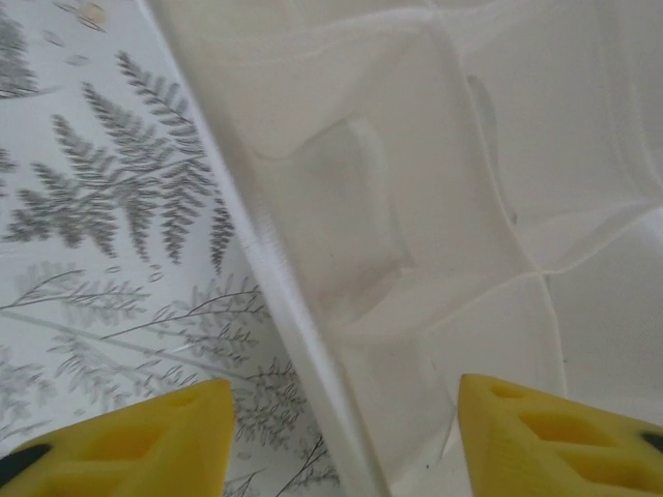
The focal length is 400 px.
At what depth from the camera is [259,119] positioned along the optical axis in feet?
0.594

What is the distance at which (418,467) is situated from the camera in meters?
0.199

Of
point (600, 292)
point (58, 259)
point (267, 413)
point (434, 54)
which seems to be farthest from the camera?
point (600, 292)

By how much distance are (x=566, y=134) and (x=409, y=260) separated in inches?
4.88

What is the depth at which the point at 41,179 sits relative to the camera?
16.2 centimetres

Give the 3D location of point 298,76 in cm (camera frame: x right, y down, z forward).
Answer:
(-1.7, -8.1, 18.8)

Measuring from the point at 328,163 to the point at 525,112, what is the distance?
120 millimetres

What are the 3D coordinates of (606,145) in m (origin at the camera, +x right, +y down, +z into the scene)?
(0.163, -0.062, 0.239)

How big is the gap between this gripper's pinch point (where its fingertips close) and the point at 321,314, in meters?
0.096

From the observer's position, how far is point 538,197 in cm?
22.3

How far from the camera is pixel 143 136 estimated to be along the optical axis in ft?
0.565

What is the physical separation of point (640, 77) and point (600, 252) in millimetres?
112

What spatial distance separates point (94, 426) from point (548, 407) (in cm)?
8.2

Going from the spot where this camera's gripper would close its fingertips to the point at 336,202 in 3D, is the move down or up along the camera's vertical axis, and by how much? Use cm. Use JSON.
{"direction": "up", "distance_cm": 5.6}

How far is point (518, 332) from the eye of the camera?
216mm

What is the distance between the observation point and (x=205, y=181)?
0.178 metres

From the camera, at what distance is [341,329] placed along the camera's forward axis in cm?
19.1

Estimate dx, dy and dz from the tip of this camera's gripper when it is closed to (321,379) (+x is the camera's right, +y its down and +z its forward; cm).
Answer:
(-0.8, 2.6, 9.5)

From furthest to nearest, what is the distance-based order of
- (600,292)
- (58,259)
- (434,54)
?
(600,292) → (434,54) → (58,259)

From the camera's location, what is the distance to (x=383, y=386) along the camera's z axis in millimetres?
194

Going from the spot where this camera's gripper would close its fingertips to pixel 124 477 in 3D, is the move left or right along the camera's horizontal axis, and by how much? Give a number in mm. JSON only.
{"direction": "left", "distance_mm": 32}

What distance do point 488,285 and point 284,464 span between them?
13.4cm

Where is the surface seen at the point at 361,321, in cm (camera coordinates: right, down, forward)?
(1.2, 3.5, 19.3)

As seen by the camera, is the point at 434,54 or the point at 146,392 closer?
the point at 146,392

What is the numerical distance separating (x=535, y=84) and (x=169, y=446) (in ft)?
0.814

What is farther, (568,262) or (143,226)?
(568,262)

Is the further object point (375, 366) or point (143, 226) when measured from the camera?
point (375, 366)
